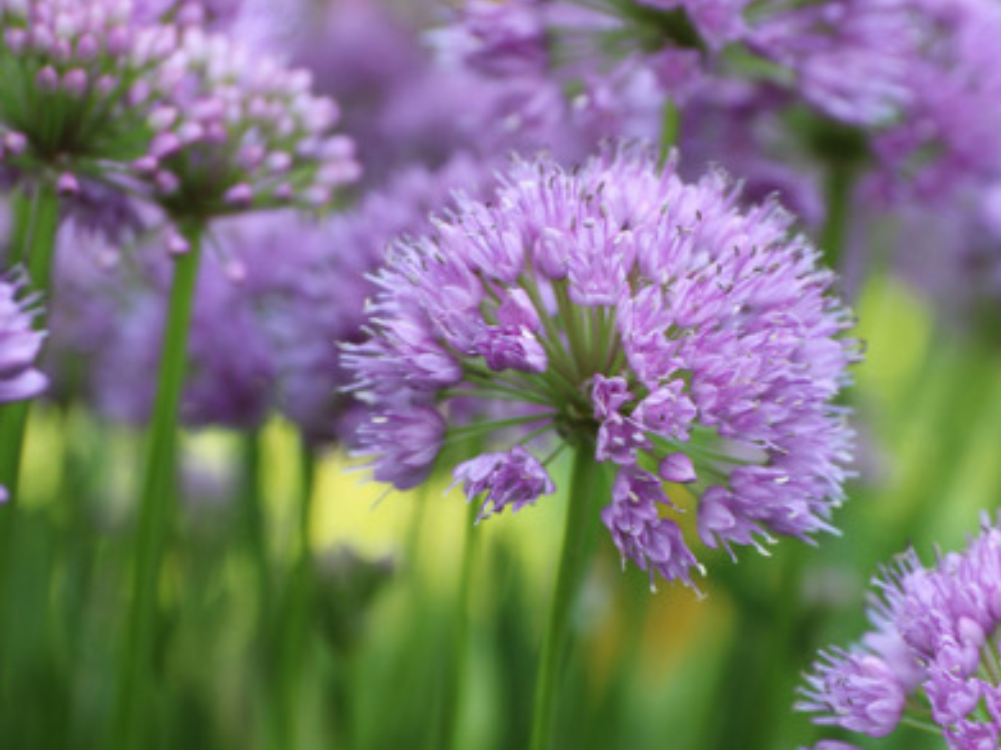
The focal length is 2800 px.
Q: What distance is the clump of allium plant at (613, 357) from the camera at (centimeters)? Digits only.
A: 29.1
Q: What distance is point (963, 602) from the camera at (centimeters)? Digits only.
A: 28.4
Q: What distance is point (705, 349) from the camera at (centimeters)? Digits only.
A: 29.0
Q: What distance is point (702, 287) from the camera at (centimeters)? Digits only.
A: 29.1
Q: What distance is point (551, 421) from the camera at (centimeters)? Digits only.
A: 29.8
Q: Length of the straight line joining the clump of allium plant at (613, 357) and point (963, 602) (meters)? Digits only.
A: 0.044
